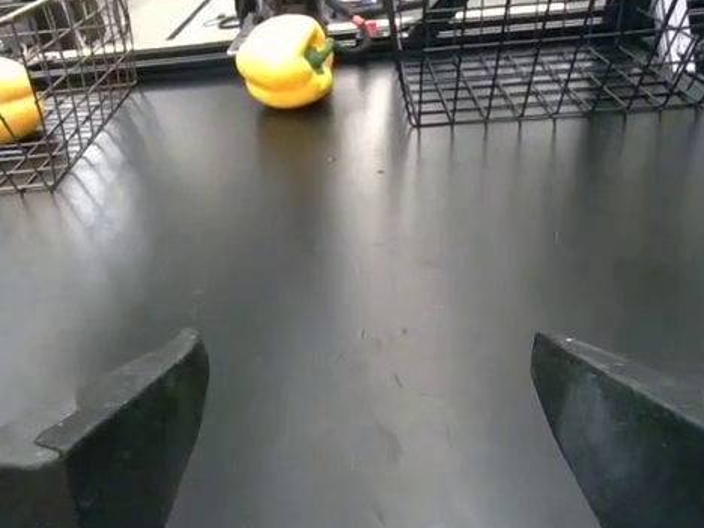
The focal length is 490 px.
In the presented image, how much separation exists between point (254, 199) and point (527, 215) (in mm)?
182

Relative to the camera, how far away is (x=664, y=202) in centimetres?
31.4

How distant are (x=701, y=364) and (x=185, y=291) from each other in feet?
0.84

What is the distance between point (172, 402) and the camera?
85 mm

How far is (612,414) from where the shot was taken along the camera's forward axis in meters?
0.08

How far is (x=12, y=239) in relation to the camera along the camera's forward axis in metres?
0.33

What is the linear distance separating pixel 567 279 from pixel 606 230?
5.4 cm

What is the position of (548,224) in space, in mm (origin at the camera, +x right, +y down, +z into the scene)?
(119, -24, 302)

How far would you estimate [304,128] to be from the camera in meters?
0.42

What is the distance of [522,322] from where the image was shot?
0.797 ft

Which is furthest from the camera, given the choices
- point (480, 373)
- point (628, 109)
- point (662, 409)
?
point (628, 109)

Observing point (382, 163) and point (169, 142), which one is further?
point (169, 142)

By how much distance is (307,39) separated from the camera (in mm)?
432

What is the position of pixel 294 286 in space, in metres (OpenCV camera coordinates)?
(-0.033, 0.013, 0.272)

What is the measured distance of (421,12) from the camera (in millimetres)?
545

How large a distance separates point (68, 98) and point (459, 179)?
0.44 meters

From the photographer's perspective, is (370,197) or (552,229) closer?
(552,229)

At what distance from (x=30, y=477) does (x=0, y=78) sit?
1.559ft

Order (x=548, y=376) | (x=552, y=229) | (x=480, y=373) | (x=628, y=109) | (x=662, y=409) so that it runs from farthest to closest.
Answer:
(x=628, y=109) > (x=552, y=229) > (x=480, y=373) > (x=548, y=376) > (x=662, y=409)

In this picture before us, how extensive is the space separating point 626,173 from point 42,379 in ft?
1.23

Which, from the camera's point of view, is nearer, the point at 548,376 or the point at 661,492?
the point at 661,492

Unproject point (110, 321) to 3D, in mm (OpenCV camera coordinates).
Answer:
(-132, 31, 259)

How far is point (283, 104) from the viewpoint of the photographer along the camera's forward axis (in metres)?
0.44
